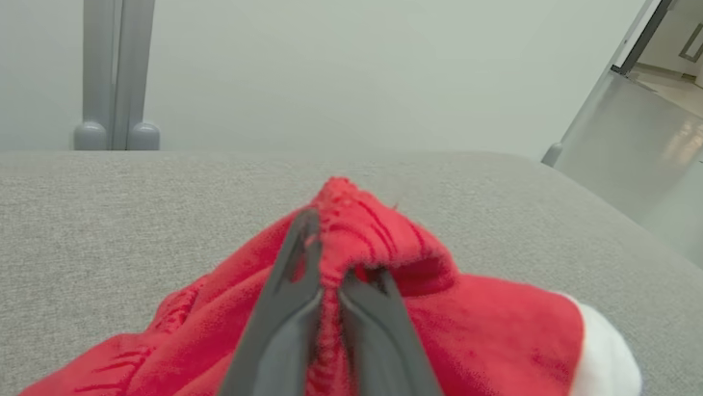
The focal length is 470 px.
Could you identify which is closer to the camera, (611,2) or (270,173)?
(270,173)

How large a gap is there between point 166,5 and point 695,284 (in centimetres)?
65.0

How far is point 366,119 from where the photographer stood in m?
0.82

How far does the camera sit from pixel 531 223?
458 mm

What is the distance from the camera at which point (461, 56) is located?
32.97 inches

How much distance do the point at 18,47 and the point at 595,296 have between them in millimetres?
635

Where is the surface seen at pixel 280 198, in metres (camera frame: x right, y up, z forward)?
(-0.053, 0.001, 0.350)

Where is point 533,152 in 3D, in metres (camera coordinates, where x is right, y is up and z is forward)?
(0.416, 0.106, 1.109)

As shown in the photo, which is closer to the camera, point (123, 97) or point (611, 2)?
point (123, 97)

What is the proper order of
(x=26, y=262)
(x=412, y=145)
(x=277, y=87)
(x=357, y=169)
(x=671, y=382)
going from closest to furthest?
(x=26, y=262)
(x=671, y=382)
(x=357, y=169)
(x=277, y=87)
(x=412, y=145)

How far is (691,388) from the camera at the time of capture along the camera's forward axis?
328 millimetres

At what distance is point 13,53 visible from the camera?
1.640ft

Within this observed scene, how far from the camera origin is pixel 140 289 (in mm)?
233

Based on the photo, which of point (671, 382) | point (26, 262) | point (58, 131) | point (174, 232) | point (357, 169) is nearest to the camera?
point (26, 262)

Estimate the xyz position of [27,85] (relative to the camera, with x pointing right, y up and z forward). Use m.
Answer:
(-0.388, 0.136, 0.527)

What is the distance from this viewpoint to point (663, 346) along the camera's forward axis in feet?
1.17

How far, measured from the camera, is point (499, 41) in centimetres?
85.8

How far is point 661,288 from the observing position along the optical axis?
1.429 ft

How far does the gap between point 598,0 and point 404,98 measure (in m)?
0.43

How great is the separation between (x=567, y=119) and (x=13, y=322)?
1110 mm

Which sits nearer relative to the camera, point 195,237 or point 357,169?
point 195,237

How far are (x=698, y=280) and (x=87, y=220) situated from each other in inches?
21.42

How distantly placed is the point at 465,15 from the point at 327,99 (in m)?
0.27
